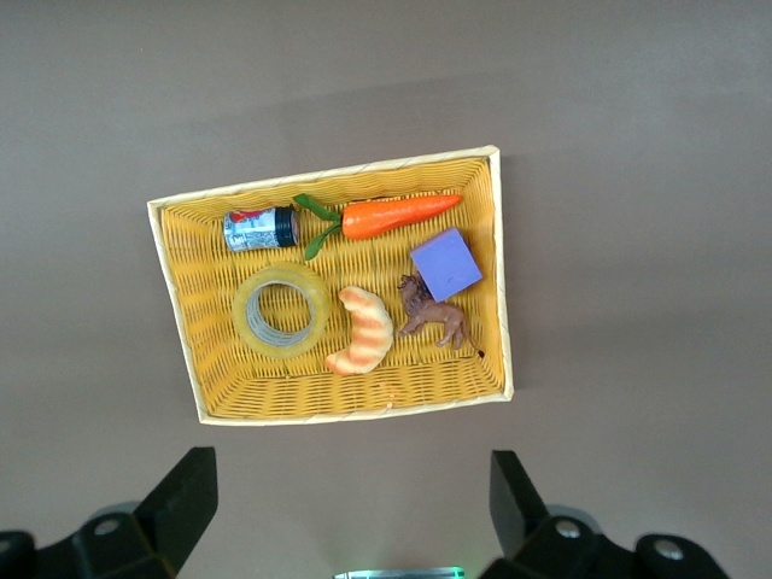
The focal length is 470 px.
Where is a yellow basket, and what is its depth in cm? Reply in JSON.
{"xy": [243, 389], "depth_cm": 62.1}
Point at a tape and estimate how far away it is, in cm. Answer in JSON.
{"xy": [272, 343], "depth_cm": 57.1}
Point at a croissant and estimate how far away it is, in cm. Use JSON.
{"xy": [374, 328], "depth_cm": 56.7}
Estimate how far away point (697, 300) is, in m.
0.580
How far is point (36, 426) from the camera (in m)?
0.660
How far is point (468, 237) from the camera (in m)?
0.565
